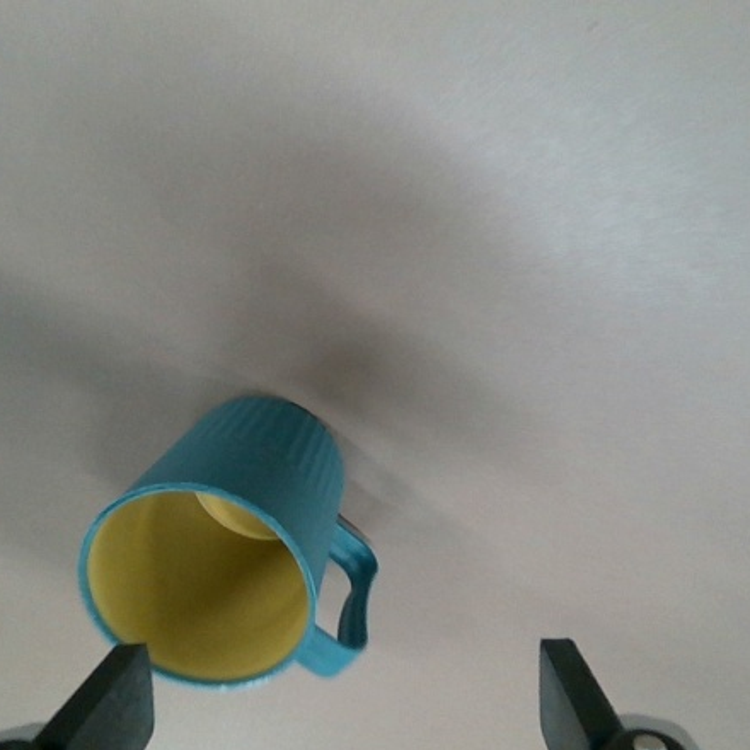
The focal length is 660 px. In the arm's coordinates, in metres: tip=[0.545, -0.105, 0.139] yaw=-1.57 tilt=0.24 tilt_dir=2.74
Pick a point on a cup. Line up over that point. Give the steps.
Cup: pixel (201, 566)
Where the gripper would land: (391, 440)
Gap right in the image ≈ -0.080 m
Gap up in the image ≈ -0.046 m
Image right, in the arm's axes = (cos(yaw), sin(yaw)) = (cos(-1.57), sin(-1.57)) = (0.001, -1.000)
Image up, in the arm's axes = (-sin(yaw), cos(yaw)) = (1.000, 0.001)
Move = gap right × image right + gap up × image up = -0.080 × (0.001, -1.000) + (-0.046) × (1.000, 0.001) = (-0.046, 0.080) m
Target = tip + move = (0.545, -0.105) + (-0.046, 0.080) = (0.499, -0.025) m
Length of the move = √((-0.046)² + 0.080²) = 0.092 m
Already lined up (within 0.02 m)? 0.092 ≥ 0.02, so no
